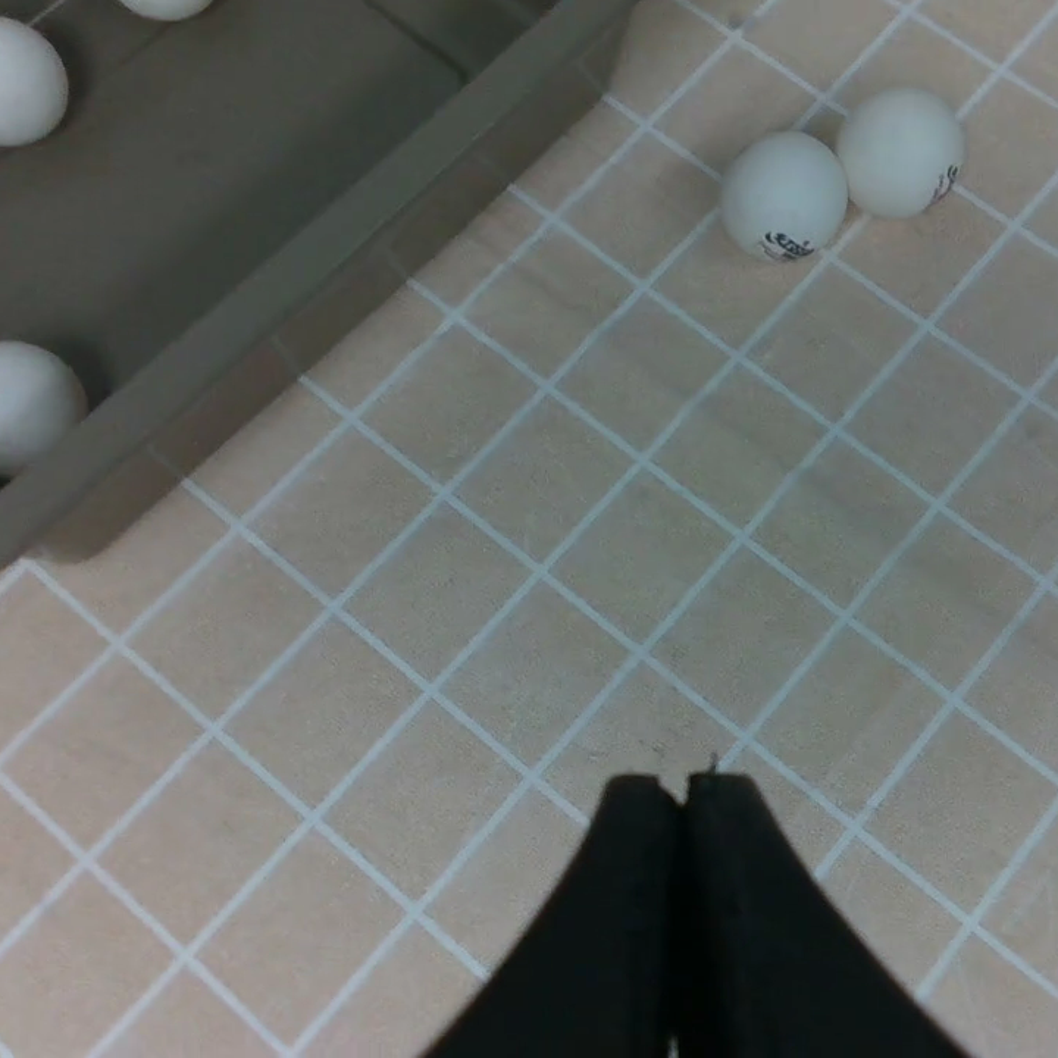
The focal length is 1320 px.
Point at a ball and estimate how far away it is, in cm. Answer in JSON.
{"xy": [902, 137], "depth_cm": 39.7}
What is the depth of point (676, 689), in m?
0.38
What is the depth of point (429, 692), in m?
0.38
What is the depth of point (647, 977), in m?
0.08
